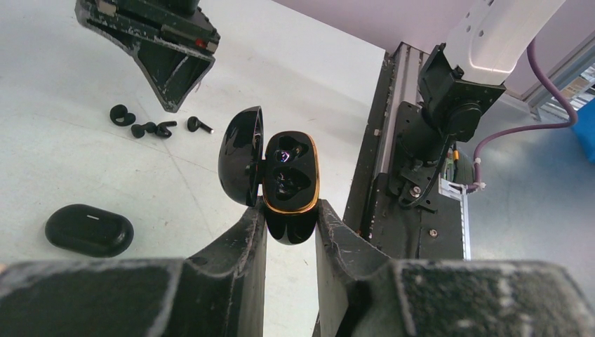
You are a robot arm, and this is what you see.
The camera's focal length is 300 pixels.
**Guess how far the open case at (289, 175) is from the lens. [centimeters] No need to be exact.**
12 centimeters, roughly.

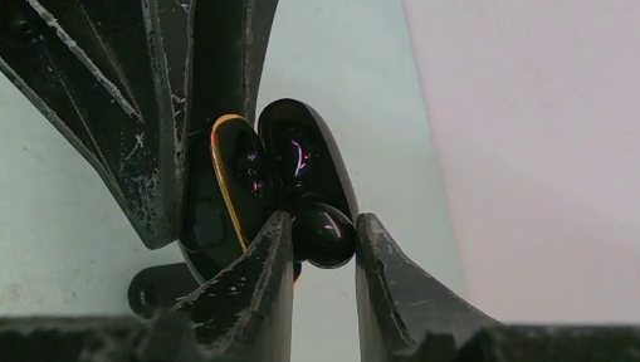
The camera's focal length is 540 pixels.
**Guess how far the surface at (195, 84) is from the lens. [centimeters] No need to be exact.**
16 centimeters, roughly.

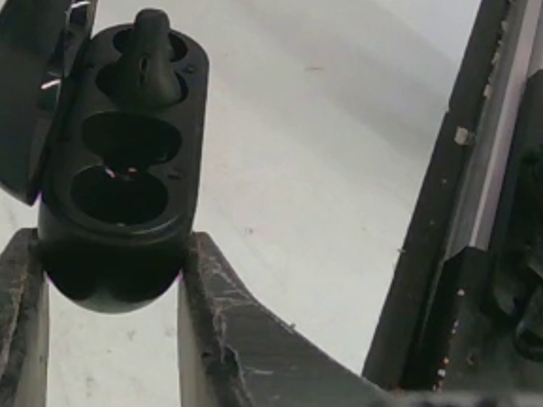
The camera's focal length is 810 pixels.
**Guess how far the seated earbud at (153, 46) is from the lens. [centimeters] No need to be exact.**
14 centimeters, roughly.

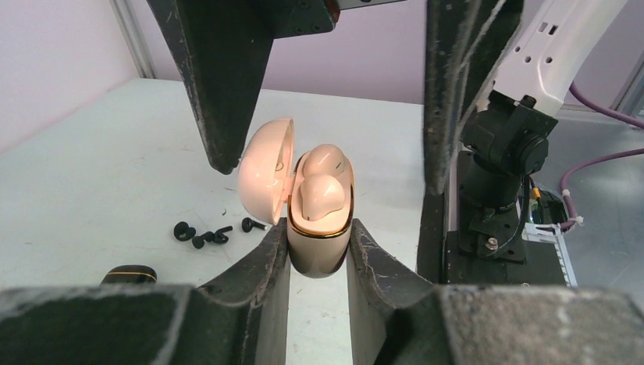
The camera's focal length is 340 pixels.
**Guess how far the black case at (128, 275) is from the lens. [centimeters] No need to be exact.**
35 centimeters, roughly.

